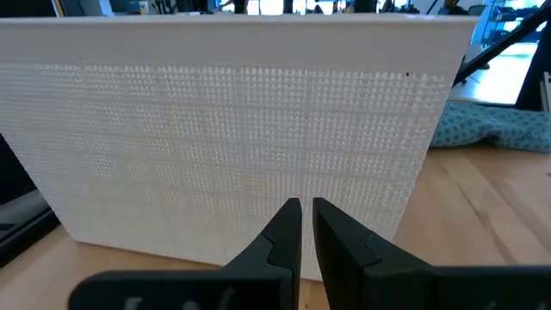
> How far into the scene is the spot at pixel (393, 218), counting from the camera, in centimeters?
19.8 centimeters.
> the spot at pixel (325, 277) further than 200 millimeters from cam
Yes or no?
No.
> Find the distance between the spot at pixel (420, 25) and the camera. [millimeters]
132 millimeters.
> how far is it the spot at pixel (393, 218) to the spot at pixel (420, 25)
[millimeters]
126 millimeters.
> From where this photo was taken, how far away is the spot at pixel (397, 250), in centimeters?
6.5 centimeters.
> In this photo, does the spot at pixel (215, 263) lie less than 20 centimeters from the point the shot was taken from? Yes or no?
No.
